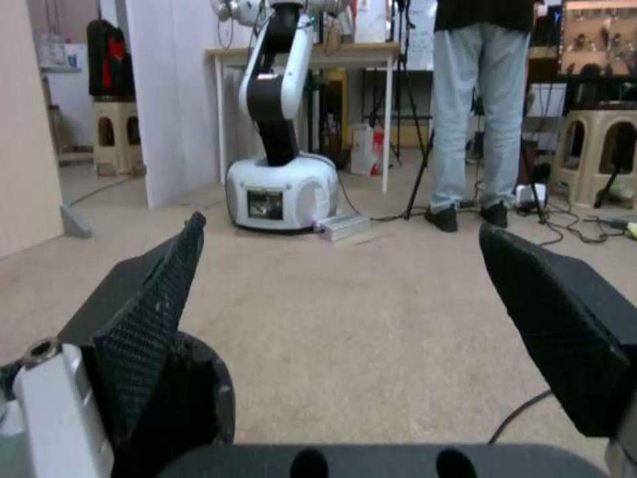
Next, the distance between the point at (596, 42) and the point at (50, 263). (in meters) roughly 2.67 meters
I'd like the distance from the camera to the point at (129, 157). (in meters) Estimated at 2.40 meters.
So how far away from us is the point at (475, 18) in this picture (meters)? Roughly 1.18 meters from the viewpoint.
If I'm looking through this camera, how far away is the point at (24, 141) (meters)? The camera is 1.22 meters from the point at (24, 141).
